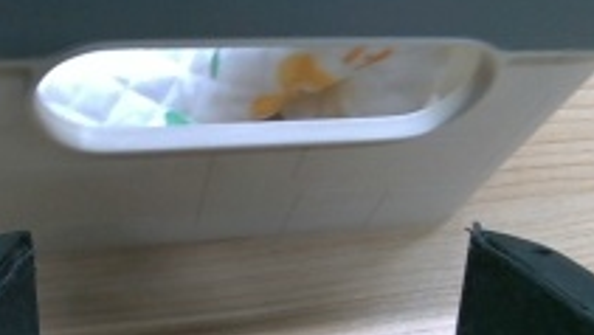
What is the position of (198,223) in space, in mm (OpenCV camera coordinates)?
(-25, 14, 154)

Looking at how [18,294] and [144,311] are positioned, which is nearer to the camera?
[18,294]

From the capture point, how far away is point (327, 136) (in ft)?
0.43

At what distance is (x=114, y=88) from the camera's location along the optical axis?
160 millimetres

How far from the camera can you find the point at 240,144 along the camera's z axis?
125 mm

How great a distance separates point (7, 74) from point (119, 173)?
35mm

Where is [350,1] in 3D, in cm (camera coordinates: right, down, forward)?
(0.8, -2.6, 10.2)

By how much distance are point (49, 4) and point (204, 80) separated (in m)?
0.07

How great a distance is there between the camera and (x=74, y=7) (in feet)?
0.29

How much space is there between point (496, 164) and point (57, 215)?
110mm

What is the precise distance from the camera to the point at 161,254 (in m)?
0.16

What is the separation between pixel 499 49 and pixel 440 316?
8.2 cm

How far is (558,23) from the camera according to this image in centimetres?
12.0

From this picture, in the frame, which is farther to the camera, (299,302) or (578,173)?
(578,173)

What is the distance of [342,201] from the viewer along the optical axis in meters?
0.16

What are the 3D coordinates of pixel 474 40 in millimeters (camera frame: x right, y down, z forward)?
(30, -22, 117)

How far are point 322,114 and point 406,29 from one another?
5.5 centimetres

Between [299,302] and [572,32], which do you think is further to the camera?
[299,302]

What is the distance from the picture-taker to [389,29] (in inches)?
4.29

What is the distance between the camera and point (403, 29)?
0.11 metres

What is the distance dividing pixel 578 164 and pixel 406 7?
0.14 meters

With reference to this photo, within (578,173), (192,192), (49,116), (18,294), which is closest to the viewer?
(18,294)

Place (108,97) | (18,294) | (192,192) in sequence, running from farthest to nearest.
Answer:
(108,97)
(192,192)
(18,294)
